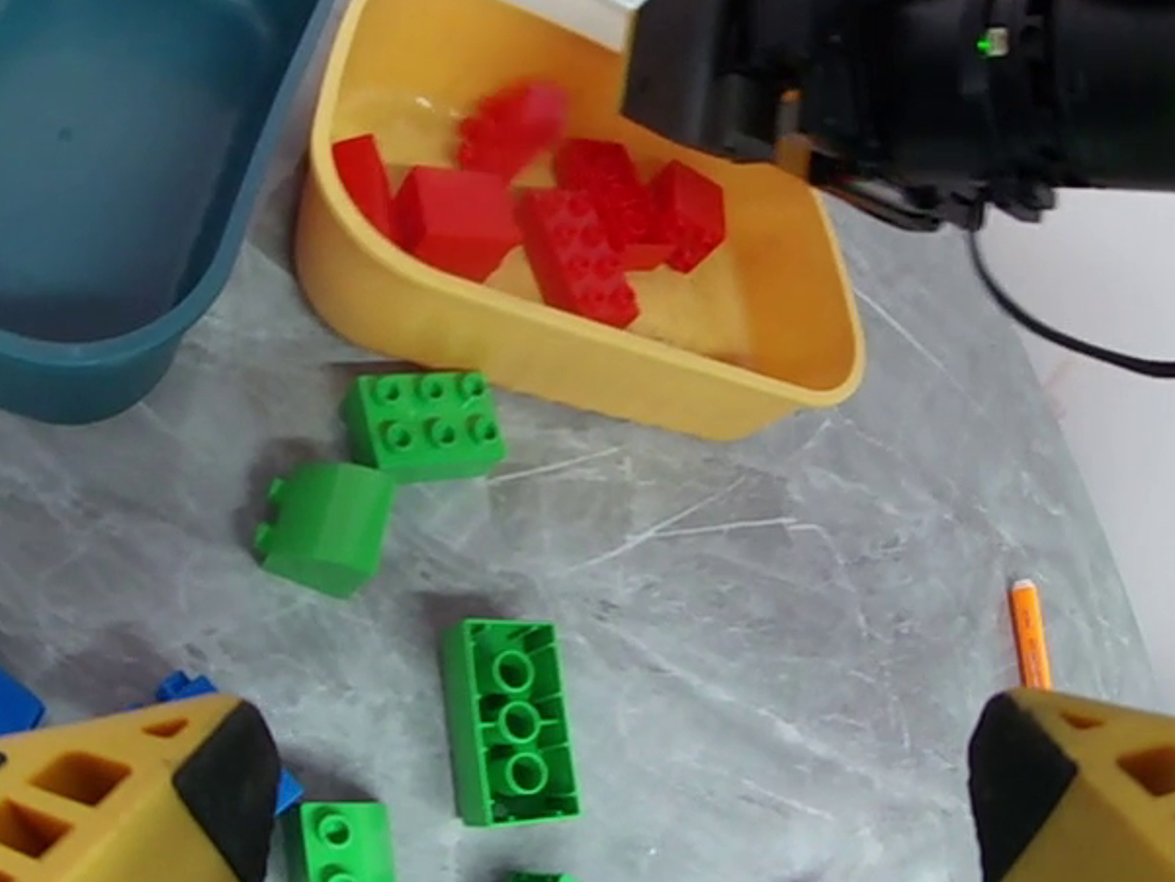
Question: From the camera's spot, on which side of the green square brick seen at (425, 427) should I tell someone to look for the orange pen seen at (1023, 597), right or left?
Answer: right

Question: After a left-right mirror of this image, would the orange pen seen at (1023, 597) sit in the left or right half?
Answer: left

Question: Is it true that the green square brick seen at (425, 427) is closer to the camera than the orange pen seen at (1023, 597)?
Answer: yes

